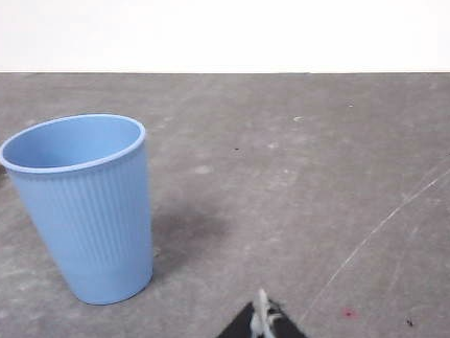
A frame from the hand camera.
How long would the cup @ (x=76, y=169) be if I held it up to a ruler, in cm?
About 11.9 cm
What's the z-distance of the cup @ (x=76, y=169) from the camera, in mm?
About 248 mm
